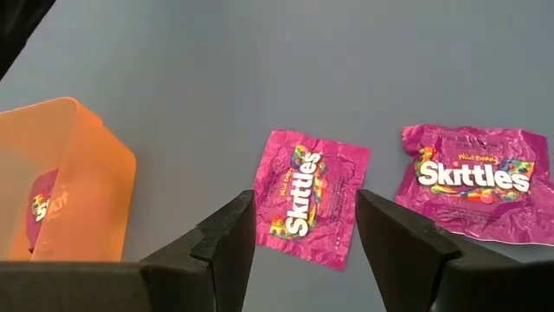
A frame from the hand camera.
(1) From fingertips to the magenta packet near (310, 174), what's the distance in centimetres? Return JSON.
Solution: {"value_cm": 8.3}
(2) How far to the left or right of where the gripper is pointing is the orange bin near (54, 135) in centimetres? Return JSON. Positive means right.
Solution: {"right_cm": -18.5}
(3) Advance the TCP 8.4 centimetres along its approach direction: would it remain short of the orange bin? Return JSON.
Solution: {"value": true}
